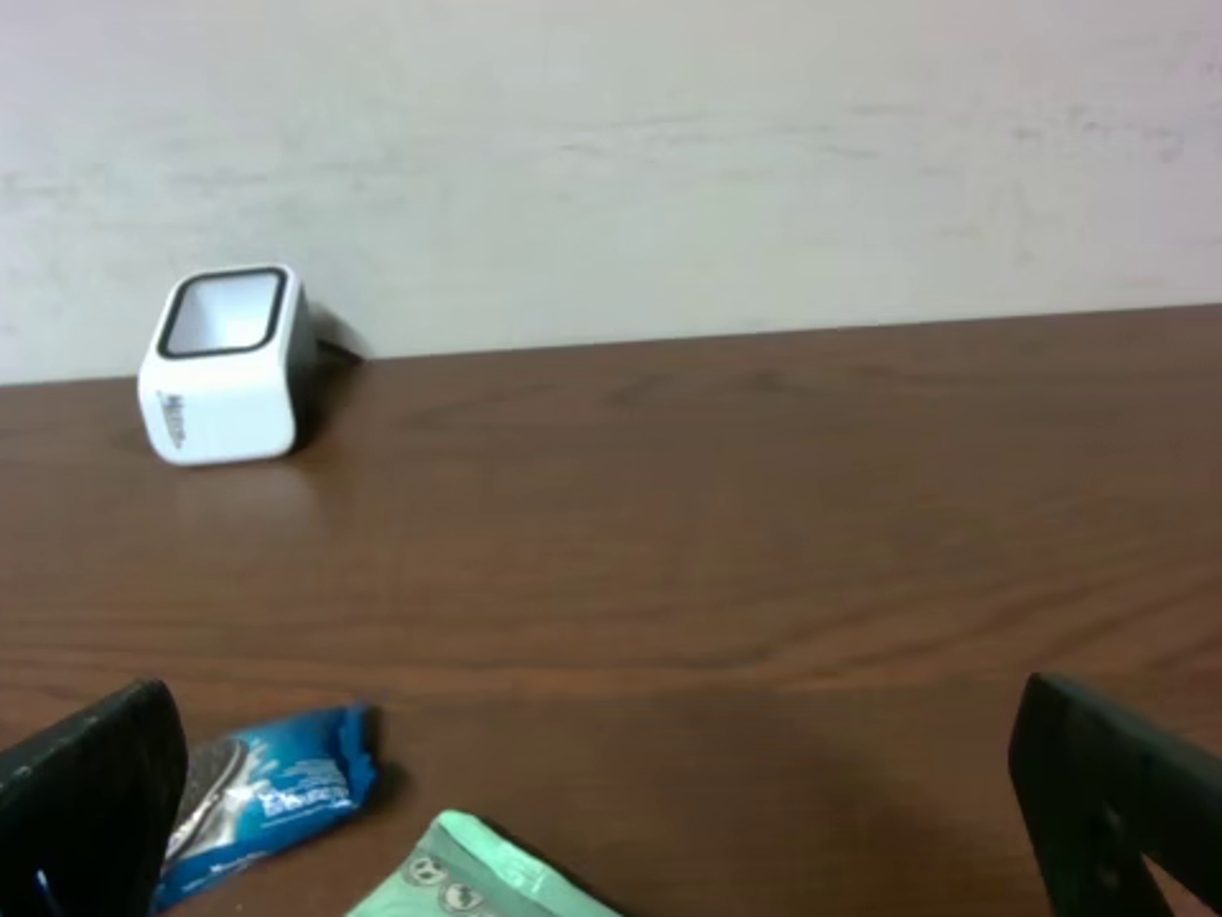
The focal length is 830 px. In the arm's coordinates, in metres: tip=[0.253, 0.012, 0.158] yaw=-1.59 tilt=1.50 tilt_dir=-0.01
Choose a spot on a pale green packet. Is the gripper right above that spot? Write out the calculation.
Pale green packet: at (472, 877)
Going straight down, the gripper lands: below the picture
Gap right in the picture: about -0.050 m
Gap up in the picture: about 0.087 m
Picture right, in the arm's axes = (cos(yaw), sin(yaw)) = (cos(-1.59), sin(-1.59)) = (-0.019, -1.000)
Picture up, in the arm's axes = (-sin(yaw), cos(yaw)) = (1.000, -0.019)
Move = gap right * picture right + gap up * picture up = -0.050 * (-0.019, -1.000) + 0.087 * (1.000, -0.019) = (0.088, 0.048) m
New position = tip + move = (0.253, 0.012) + (0.088, 0.048) = (0.341, 0.060) m
Length of the move = sqrt(0.088^2 + 0.048^2) = 0.100 m
Lined up (within 0.02 m)? 0.100 >= 0.02, so no
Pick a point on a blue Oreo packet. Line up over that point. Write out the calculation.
Blue Oreo packet: at (278, 778)
Going straight down, the gripper lands: below the picture
Gap right in the picture: about -0.114 m
Gap up in the picture: about 0.115 m
Picture right, in the arm's axes = (cos(yaw), sin(yaw)) = (cos(-1.59), sin(-1.59)) = (-0.019, -1.000)
Picture up, in the arm's axes = (-sin(yaw), cos(yaw)) = (1.000, -0.019)
Move = gap right * picture right + gap up * picture up = -0.114 * (-0.019, -1.000) + 0.115 * (1.000, -0.019) = (0.117, 0.112) m
New position = tip + move = (0.253, 0.012) + (0.117, 0.112) = (0.370, 0.124) m
Length of the move = sqrt(0.117^2 + 0.112^2) = 0.162 m
Already lined up (within 0.02 m)? 0.162 >= 0.02, so no
